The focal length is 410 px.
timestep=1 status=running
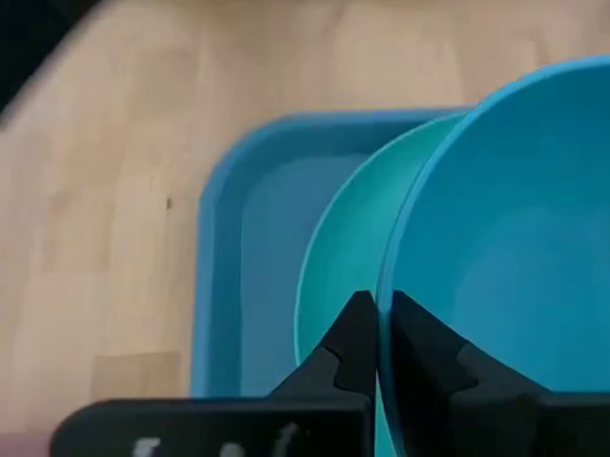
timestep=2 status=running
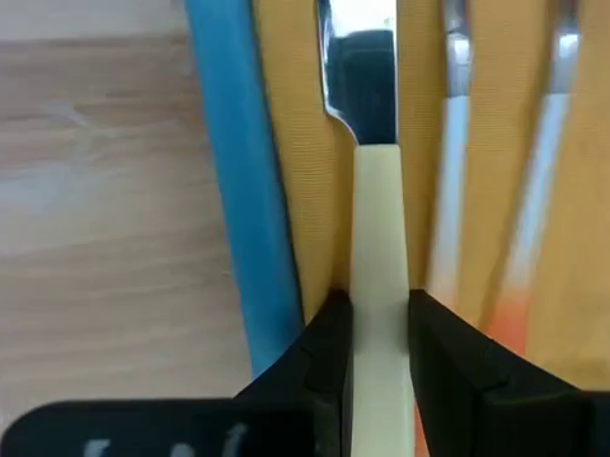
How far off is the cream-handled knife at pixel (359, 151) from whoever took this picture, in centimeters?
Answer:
~10.1 centimetres
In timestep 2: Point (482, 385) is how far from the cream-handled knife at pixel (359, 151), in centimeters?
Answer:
~6.1 centimetres
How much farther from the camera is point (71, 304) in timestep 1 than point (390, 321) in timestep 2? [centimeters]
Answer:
13.0 centimetres
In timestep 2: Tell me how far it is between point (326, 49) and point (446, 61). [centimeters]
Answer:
~3.1 centimetres
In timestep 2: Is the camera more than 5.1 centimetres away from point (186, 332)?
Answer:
yep
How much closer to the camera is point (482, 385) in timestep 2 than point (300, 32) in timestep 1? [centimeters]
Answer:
21.3 centimetres
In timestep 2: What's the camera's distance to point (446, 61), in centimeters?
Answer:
~10.2 centimetres
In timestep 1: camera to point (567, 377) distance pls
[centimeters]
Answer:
~12.7 centimetres
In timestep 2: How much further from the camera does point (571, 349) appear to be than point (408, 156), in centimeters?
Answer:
~2.5 centimetres
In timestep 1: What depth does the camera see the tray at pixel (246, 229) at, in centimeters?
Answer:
~23.5 centimetres
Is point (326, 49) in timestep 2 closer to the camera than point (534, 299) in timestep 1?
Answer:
yep
